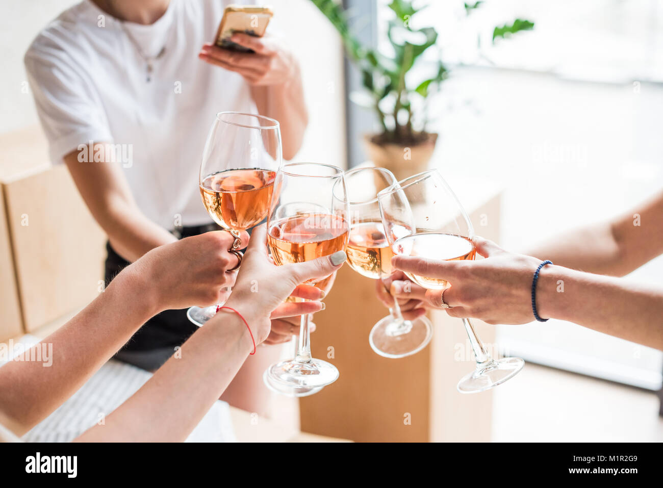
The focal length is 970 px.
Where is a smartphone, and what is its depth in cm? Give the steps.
Location: (242, 24)
Endpoints: (214, 40), (271, 8)
Apparent span = √((271 − 214)² + (40 − 8)²) = 65 px
Real span ≈ 8.4 cm
Depth = focal length × real span ÷ apparent span = 970 × 8.4 ÷ 65 = 125.4 cm
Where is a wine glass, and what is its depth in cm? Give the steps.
Location: (304, 242)
Endpoints: (300, 387), (310, 162)
Apparent span = √((310 − 300)² + (387 − 162)²) = 225 px
Real span ≈ 23.3 cm
Depth = focal length × real span ÷ apparent span = 970 × 23.3 ÷ 225 = 100.4 cm
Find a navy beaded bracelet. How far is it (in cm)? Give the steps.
Location: (534, 291)
Endpoints: (535, 318), (541, 262)
Apparent span = √((541 − 535)² + (318 − 262)²) = 56 px
Real span ≈ 5.8 cm
Depth = focal length × real span ÷ apparent span = 970 × 5.8 ÷ 56 = 100.5 cm
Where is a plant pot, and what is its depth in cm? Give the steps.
Location: (401, 156)
Endpoints: (367, 154), (430, 156)
Apparent span = √((430 − 367)² + (156 − 154)²) = 63 px
Real span ≈ 11.4 cm
Depth = focal length × real span ÷ apparent span = 970 × 11.4 ÷ 63 = 175.5 cm
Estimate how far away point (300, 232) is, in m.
1.000
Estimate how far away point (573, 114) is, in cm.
223.1
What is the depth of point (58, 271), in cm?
169.9
